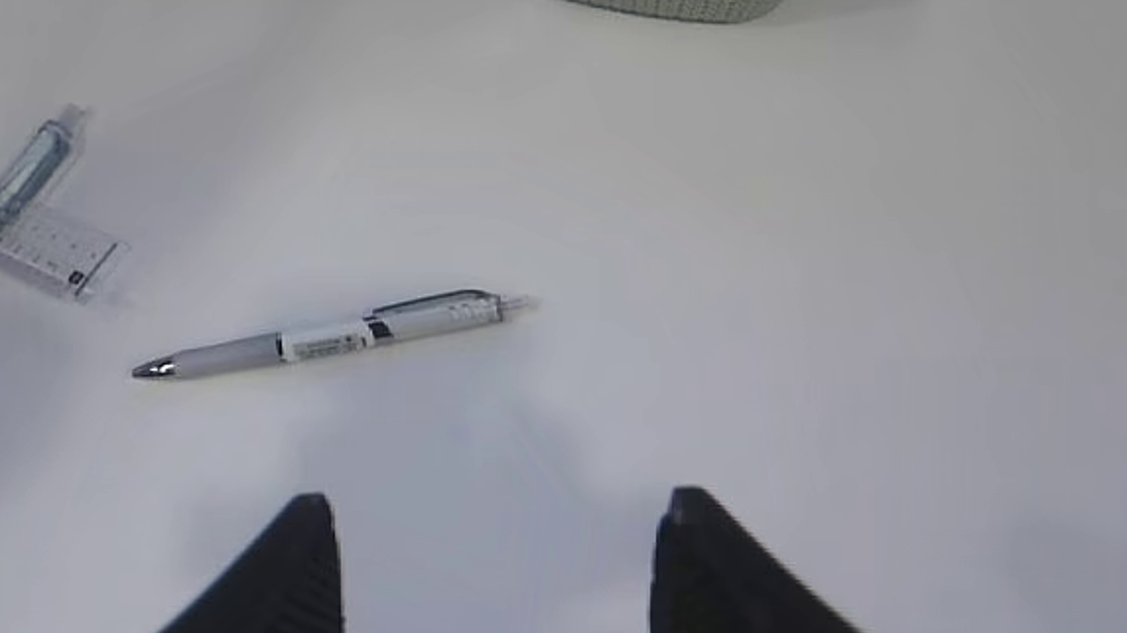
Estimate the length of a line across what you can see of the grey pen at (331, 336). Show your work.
Physical size ≈ 14.7 cm
Edges: (135, 376), (521, 298)
Size in the image = √((521 − 135)² + (376 − 298)²) = 394 px
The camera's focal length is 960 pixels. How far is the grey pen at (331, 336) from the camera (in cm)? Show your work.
Distance from the camera = focal length × physical size / size in the image = 960 × 14.7 / 394 = 35.8 cm
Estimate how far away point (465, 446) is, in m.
0.352
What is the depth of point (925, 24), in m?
0.427
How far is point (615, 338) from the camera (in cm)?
36.9
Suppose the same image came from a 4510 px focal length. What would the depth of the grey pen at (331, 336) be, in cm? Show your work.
Distance from the camera = focal length × physical size / size in the image = 4510 × 14.7 / 394 = 168.3 cm
